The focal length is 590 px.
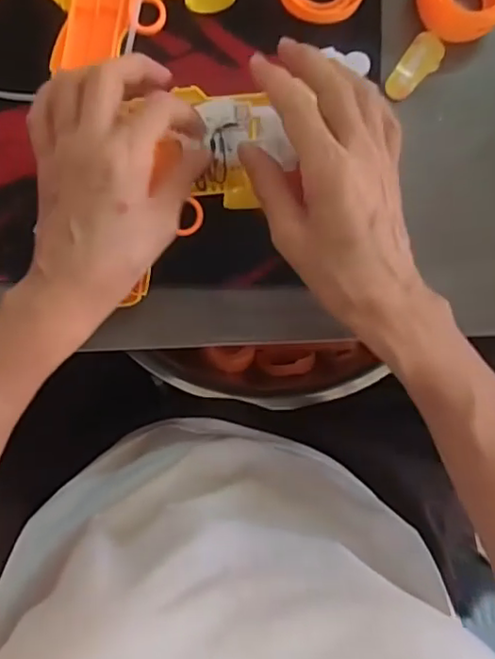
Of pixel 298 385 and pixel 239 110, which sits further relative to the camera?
pixel 298 385

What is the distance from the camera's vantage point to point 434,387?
31.0 cm

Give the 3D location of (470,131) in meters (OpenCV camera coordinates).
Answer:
(0.148, -0.134, 0.402)

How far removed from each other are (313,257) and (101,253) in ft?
0.351

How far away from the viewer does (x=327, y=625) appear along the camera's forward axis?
0.819ft

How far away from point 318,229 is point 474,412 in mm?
119

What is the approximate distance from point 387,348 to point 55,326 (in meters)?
0.166

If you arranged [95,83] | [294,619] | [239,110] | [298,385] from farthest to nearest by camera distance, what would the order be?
[298,385]
[239,110]
[95,83]
[294,619]

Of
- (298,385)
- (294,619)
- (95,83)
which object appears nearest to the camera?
(294,619)

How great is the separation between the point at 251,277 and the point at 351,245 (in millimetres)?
90

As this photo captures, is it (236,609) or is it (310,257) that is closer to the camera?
(236,609)

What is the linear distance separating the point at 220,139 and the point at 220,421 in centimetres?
24.8

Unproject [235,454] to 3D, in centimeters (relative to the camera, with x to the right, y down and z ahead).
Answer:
(-1.0, 8.5, 41.6)

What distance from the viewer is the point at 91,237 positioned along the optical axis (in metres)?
0.278

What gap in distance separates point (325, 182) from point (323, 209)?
0.044ft

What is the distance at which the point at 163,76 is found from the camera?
0.314m

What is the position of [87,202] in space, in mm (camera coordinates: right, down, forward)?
(-78, -63, 275)

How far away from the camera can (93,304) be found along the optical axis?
0.289m

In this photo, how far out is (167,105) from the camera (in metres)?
0.289

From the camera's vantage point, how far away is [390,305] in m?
0.300

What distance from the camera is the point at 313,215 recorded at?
0.974 feet

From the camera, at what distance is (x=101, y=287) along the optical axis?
28.7 cm

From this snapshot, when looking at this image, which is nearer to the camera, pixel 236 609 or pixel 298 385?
pixel 236 609
